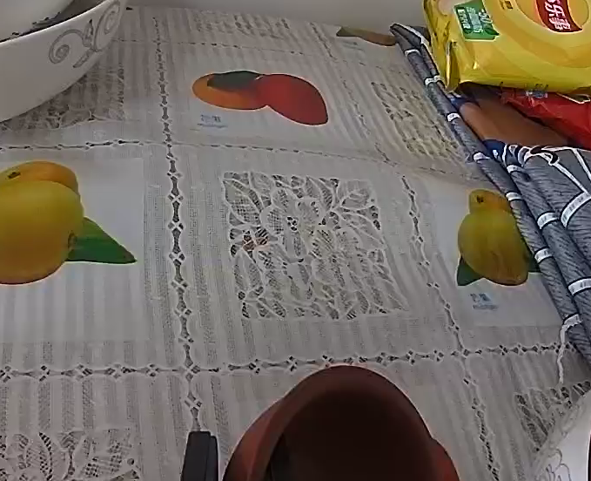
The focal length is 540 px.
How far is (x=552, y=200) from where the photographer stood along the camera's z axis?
27.3 centimetres

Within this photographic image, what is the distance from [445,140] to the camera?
348 millimetres

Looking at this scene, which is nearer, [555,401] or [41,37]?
[41,37]

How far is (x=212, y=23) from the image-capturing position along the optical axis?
1.217 ft

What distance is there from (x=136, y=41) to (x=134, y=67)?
3.5 cm

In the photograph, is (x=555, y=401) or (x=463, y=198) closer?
(x=555, y=401)

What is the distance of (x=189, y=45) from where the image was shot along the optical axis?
0.338m

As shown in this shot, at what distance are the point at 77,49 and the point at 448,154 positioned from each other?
23.1 centimetres

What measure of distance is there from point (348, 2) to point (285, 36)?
83mm

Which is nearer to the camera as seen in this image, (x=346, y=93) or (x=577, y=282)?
(x=577, y=282)

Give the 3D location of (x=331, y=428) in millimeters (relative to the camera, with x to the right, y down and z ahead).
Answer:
(9, 46, 126)

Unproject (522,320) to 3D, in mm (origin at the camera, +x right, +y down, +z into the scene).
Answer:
(119, 38, 261)

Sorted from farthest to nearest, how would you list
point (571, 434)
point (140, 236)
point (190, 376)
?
point (140, 236)
point (190, 376)
point (571, 434)

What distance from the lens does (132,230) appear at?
222 mm

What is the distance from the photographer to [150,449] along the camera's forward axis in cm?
16.7

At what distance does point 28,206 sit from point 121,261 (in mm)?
49

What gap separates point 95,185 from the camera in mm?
230

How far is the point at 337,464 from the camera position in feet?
0.418

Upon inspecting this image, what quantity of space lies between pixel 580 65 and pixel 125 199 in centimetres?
32.0

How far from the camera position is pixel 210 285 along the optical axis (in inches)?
8.59

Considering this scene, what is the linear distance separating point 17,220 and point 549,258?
272mm

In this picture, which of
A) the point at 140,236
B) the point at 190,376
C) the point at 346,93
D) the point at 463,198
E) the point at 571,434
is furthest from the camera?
the point at 346,93

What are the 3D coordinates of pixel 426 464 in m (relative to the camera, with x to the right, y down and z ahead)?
(0.036, 0.057, 0.129)
